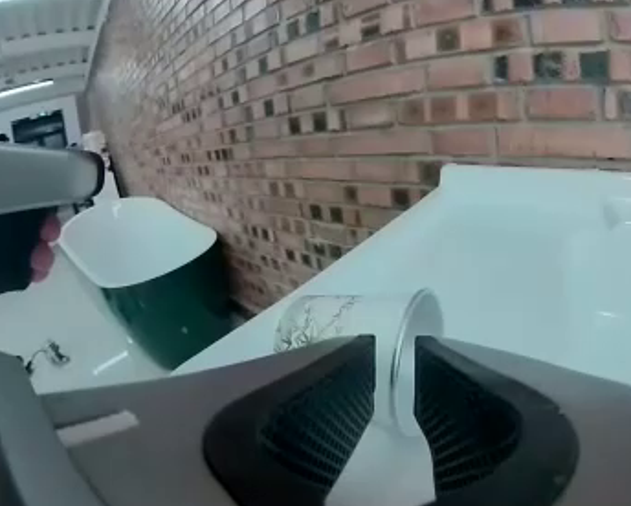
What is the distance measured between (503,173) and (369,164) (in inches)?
11.46

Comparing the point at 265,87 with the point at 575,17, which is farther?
the point at 265,87

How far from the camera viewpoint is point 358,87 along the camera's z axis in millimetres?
505

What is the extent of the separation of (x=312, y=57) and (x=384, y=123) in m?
0.250

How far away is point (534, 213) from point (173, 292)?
1196 mm

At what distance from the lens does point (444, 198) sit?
380 mm

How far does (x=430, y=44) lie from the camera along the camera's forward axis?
36.3 centimetres

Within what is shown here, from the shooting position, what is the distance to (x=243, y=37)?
2.252 feet

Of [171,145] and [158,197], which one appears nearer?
[171,145]

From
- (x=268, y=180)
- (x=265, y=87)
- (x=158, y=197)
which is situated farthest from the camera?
(x=158, y=197)

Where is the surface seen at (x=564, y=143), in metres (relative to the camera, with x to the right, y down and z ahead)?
(0.378, -0.159, 0.289)

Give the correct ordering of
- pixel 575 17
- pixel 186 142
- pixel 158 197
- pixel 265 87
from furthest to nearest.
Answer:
pixel 158 197 > pixel 186 142 > pixel 265 87 > pixel 575 17

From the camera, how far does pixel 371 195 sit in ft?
2.004

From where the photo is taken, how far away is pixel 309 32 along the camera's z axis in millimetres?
525

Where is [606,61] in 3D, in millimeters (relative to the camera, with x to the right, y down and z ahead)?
(399, -262, 185)

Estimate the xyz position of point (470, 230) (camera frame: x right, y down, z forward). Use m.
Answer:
(0.188, -0.024, 0.301)

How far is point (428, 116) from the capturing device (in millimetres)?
432

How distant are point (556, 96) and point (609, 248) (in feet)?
0.827

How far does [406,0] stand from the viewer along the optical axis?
1.148 feet

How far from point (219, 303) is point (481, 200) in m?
1.254

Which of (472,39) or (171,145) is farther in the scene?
(171,145)

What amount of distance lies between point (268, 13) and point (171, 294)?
1.027 m

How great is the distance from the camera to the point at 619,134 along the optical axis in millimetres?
220
